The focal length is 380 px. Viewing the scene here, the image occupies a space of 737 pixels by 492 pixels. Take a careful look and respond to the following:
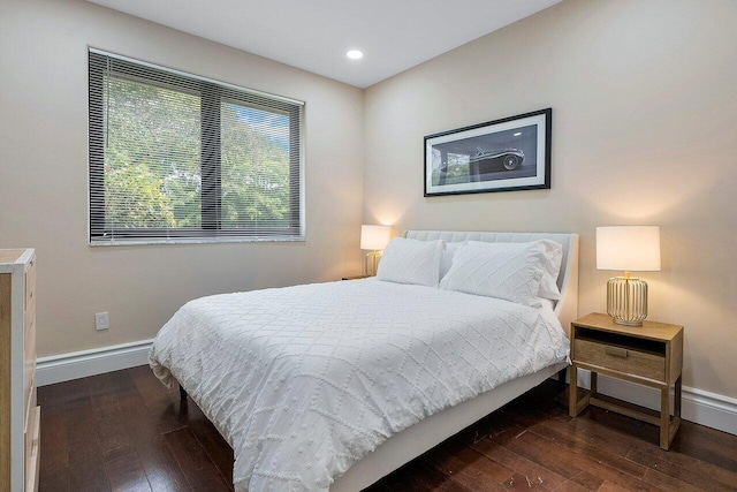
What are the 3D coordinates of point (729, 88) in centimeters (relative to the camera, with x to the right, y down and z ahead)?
(190, -83, 202)

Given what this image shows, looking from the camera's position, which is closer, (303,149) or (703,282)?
(703,282)

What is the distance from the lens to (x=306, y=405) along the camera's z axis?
1233mm

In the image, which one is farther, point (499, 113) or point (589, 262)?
point (499, 113)

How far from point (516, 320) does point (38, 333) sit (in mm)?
3053

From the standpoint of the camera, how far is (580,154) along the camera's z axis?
260cm

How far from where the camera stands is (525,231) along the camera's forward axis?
290cm

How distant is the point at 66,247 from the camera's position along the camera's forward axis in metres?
2.64

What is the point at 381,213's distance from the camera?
162 inches

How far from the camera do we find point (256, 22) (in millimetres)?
2938

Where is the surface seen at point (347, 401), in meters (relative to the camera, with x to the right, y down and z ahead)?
(-0.07, 0.53, 1.31)

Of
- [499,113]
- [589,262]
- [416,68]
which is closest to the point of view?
[589,262]

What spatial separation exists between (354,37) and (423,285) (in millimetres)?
2085

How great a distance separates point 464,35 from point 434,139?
0.86 meters

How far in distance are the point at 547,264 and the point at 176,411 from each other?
7.88 ft

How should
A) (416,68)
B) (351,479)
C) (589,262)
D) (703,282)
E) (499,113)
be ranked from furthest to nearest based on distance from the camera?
(416,68) → (499,113) → (589,262) → (703,282) → (351,479)

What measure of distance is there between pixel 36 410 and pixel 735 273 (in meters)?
3.56

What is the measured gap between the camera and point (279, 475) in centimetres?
116

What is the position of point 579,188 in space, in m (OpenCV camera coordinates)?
(1.43, -0.39, 2.61)

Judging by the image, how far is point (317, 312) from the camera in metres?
1.97

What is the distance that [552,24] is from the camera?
8.90ft

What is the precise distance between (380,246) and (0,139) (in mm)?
2868

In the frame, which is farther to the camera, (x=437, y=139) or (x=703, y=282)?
(x=437, y=139)
